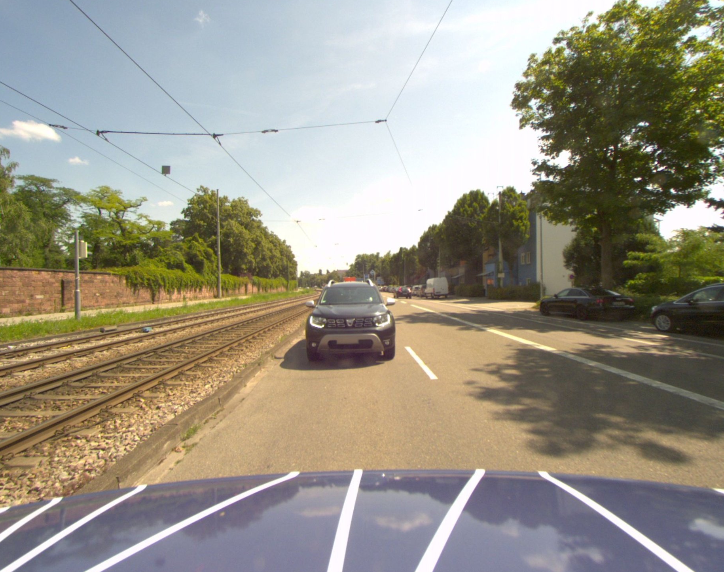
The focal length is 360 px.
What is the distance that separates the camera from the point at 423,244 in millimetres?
67171

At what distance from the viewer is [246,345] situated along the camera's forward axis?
10.0m

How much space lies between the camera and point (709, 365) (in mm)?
7192

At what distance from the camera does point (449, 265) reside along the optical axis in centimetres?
5822

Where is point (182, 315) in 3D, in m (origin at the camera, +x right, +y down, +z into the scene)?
(-8.89, 1.45, 17.79)

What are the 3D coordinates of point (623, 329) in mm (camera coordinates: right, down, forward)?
(9583, 1592, 13232)

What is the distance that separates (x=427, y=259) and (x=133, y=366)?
62.0 meters

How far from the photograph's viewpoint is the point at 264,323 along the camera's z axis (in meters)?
16.5

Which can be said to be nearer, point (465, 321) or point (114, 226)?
point (465, 321)

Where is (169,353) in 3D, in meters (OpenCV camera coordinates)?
(-4.76, 1.66, 8.87)

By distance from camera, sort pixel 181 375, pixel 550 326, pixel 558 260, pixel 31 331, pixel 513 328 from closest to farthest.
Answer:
pixel 181 375 < pixel 31 331 < pixel 513 328 < pixel 550 326 < pixel 558 260

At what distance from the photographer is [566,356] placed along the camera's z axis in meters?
7.82

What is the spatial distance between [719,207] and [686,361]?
29467 mm

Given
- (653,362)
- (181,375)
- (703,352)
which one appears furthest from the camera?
(703,352)

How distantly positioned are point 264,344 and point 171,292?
21.4 m

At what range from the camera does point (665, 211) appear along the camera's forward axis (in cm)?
1815

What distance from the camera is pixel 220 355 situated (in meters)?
8.30

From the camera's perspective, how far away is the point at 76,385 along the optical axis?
599 cm

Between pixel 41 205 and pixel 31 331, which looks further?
pixel 41 205

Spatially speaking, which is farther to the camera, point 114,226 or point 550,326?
point 114,226

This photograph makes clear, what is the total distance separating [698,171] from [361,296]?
1786 cm

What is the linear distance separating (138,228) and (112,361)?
42.1 m

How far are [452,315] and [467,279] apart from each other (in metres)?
34.4
